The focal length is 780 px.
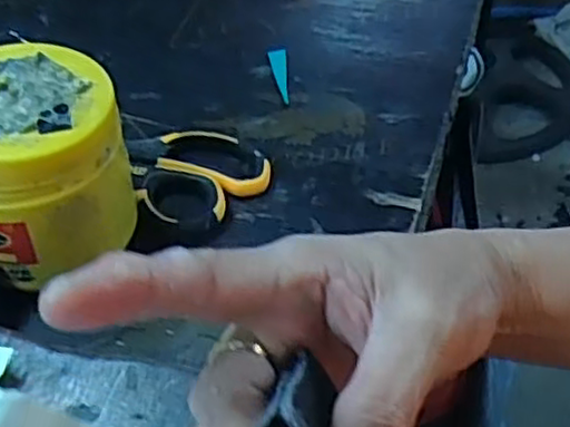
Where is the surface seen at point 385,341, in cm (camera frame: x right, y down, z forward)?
(3.0, 3.8, 23.3)

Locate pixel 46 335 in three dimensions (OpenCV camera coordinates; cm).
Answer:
(-12.1, 6.2, 39.2)

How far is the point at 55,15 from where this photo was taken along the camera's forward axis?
601mm

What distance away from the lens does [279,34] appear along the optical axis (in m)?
0.570

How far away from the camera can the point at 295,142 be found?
1.599 feet

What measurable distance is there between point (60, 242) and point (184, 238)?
7.4 centimetres

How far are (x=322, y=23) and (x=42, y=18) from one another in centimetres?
21.5

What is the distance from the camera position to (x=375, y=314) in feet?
0.786

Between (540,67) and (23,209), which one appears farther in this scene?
(540,67)

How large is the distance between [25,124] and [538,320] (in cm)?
23.4

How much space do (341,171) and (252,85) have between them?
10.3cm

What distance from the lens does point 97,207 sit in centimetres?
37.8

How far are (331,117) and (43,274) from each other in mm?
212

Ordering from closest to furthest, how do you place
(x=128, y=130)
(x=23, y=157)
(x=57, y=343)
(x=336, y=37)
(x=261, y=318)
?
(x=261, y=318), (x=23, y=157), (x=57, y=343), (x=128, y=130), (x=336, y=37)

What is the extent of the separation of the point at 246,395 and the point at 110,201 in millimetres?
189

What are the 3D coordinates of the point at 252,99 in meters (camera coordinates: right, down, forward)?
(-0.022, -0.076, 0.521)

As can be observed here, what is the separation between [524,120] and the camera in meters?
1.590

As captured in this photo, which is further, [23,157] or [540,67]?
[540,67]

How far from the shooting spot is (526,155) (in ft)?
5.103

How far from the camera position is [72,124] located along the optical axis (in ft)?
1.174

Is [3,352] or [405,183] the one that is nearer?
[3,352]

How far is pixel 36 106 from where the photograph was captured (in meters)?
0.359

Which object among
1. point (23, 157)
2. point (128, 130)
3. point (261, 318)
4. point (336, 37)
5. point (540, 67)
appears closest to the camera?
point (261, 318)
